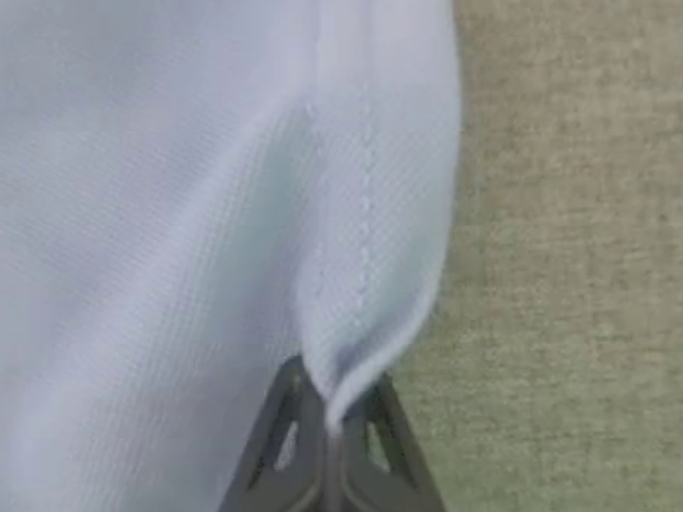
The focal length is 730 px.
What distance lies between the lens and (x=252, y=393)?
0.10m

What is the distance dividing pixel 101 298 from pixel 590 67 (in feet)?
0.26

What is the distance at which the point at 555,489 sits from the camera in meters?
0.10

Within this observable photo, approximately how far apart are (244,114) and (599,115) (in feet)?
0.17

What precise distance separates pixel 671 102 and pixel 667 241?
21mm

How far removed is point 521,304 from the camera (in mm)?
107

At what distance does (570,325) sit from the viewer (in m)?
0.11

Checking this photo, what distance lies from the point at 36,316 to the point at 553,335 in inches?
3.02

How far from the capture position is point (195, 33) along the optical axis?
0.11 m

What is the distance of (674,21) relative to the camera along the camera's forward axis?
11.1cm

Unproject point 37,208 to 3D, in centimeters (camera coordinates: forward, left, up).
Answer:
(10.8, 4.6, 0.7)

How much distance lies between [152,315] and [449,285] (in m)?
0.04

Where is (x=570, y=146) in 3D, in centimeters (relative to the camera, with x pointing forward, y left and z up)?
(10.9, -3.4, 1.6)

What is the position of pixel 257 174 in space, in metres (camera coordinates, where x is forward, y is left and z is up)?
(0.101, 0.012, 0.011)

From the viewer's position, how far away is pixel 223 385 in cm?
10.0

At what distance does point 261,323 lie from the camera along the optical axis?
0.10 m

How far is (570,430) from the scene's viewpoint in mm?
106

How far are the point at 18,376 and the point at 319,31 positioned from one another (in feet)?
0.22
